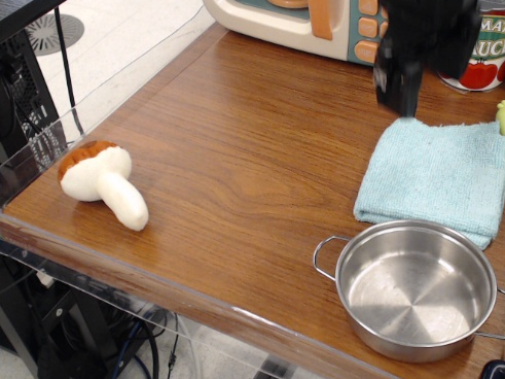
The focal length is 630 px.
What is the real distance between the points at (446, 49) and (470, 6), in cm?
3.4
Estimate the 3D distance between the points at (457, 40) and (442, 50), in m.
0.017
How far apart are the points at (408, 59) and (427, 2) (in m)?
0.035
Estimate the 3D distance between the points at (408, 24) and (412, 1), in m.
0.014
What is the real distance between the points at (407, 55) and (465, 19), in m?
0.063
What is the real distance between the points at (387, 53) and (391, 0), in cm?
4.6
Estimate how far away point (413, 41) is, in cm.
37.5
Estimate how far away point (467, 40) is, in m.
0.422
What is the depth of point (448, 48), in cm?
43.8
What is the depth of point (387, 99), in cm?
42.2
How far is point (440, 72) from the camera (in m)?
0.456
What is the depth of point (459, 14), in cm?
39.3
